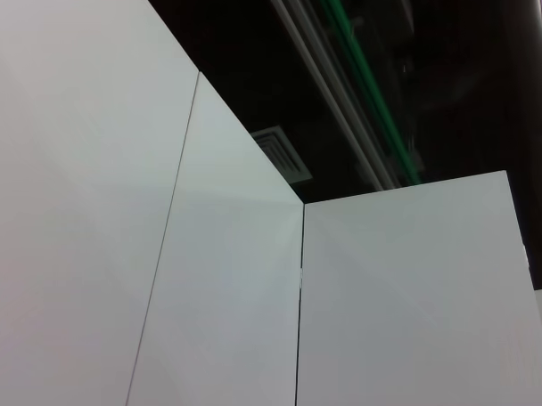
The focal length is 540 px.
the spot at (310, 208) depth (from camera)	118.2 cm
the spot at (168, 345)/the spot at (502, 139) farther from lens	The spot at (502, 139)
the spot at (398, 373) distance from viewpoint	89.7 cm
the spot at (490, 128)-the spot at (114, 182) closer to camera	The spot at (114, 182)
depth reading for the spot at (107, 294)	55.8 cm
